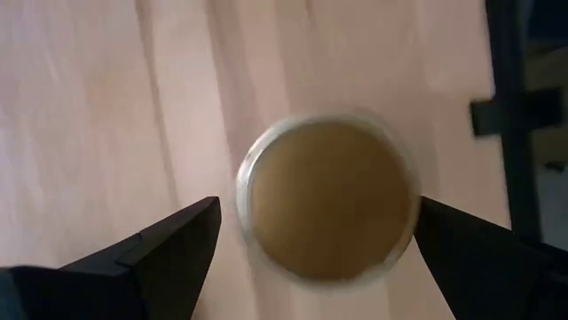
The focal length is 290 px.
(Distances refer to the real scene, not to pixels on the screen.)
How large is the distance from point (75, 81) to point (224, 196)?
13.2 centimetres

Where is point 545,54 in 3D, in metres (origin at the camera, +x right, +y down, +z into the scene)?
(0.168, -0.070, 0.185)

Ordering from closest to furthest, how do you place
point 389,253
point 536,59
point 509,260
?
point 509,260 → point 389,253 → point 536,59

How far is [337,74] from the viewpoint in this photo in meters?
0.193

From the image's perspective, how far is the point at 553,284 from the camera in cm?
5.5

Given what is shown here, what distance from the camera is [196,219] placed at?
0.087 meters

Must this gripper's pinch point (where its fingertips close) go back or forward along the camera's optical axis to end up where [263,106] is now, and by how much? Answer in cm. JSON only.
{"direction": "forward", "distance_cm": 8.6}

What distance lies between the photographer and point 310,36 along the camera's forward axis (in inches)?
7.56

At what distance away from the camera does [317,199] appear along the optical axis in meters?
0.086

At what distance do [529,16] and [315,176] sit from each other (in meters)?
0.202

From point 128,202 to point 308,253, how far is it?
0.167 m

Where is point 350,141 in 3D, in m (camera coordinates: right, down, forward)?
(0.019, -0.006, 0.086)

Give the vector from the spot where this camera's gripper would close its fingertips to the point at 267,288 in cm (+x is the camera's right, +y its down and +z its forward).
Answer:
(-2.3, 7.0, 9.3)

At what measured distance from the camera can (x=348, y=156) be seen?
0.086 metres

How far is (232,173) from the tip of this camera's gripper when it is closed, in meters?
0.102

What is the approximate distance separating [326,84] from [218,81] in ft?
0.239

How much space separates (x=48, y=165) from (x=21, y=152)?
0.85 inches

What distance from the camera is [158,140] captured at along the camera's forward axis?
200 mm

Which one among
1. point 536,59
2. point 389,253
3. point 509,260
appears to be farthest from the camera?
point 536,59

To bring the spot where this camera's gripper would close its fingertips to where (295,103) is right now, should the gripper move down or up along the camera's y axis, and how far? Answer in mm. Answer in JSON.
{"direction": "up", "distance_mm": 59}

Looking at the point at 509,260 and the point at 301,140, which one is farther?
the point at 301,140

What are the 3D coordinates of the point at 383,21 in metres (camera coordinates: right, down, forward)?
(0.065, -0.094, 0.189)

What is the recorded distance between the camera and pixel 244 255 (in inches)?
7.95

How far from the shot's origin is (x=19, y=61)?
0.658 feet

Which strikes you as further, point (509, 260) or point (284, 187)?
point (284, 187)

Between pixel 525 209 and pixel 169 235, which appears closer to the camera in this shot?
pixel 169 235
